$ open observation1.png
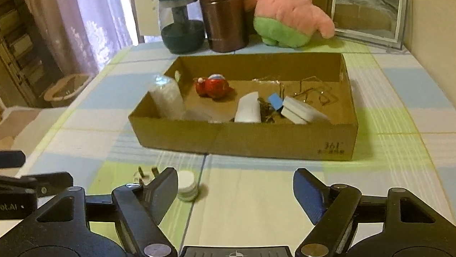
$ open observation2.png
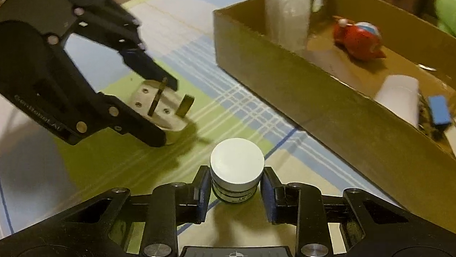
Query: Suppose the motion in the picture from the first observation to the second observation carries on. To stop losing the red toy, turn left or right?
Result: right
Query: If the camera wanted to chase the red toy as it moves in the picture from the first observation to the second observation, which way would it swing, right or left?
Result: right
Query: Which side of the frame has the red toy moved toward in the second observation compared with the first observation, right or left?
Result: right
